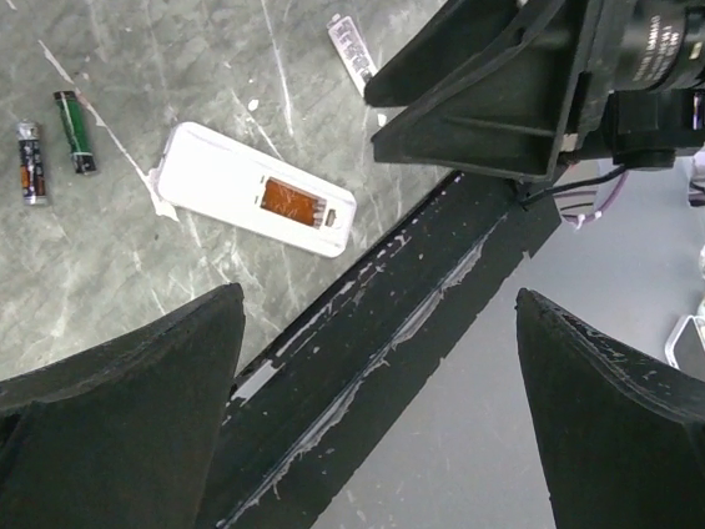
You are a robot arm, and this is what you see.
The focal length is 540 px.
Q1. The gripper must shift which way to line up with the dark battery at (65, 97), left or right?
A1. Left, I think.

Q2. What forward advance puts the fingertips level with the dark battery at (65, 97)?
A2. About 145 mm, forward only.

